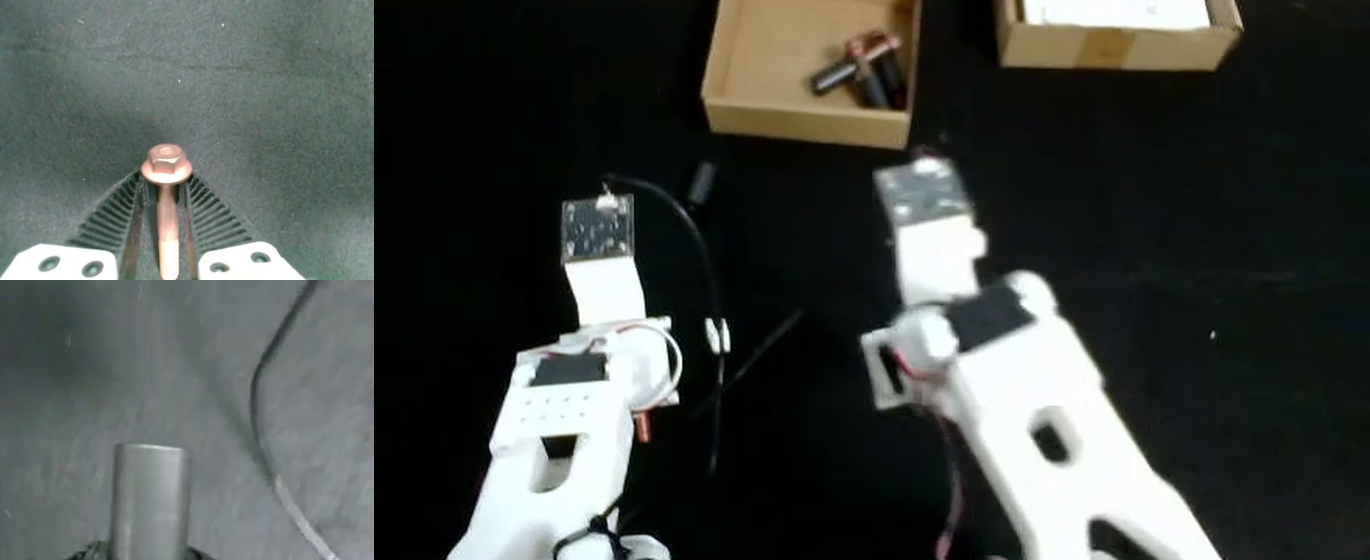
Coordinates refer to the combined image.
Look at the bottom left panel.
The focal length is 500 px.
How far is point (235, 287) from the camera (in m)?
0.183
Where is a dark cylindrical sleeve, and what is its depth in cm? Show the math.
Location: (149, 515)
Edges: (111, 521), (188, 526)
Apparent size = sqrt((188 - 111)^2 + (526 - 521)^2) = 77 px
True size ≈ 1.9 cm
Distance from the camera = focal length * true size / apparent size = 500 * 1.9 / 77 = 12.3 cm
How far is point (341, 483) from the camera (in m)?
0.192
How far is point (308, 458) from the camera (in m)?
0.191
